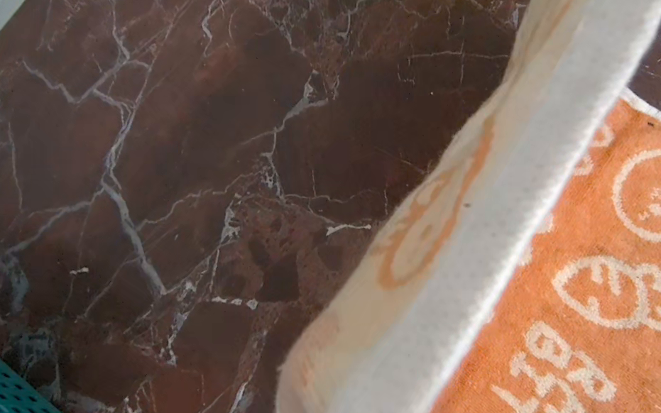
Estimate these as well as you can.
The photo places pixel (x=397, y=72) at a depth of 30.0 centimeters.
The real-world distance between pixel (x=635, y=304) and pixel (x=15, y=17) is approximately 43.9 centimeters.
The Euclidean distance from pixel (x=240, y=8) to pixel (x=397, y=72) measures 11.6 centimeters.
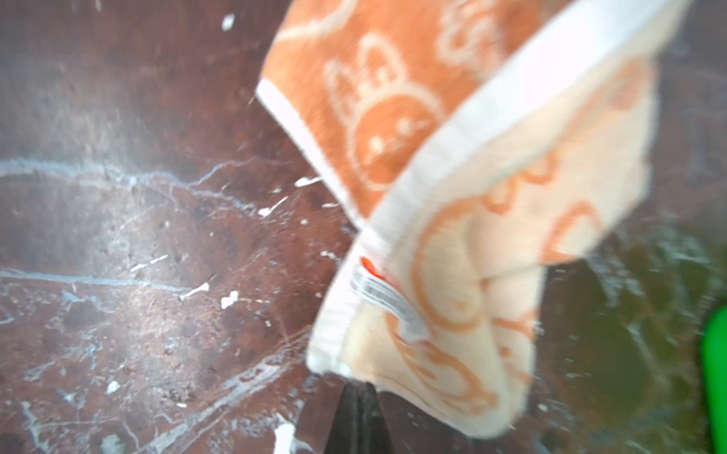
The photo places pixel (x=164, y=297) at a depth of 11.8 centimeters.
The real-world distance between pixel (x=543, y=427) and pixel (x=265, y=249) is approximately 20.2 centimeters.
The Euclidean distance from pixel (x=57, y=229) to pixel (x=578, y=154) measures 21.9 centimeters.
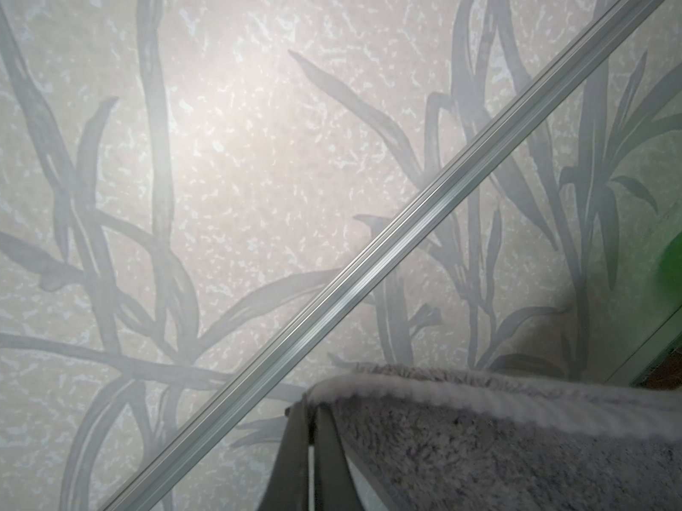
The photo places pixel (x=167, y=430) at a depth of 31.6 centimeters.
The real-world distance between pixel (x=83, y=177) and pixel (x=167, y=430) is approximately 27.2 centimeters.
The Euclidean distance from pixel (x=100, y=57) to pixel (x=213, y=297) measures 23.7 centimeters.
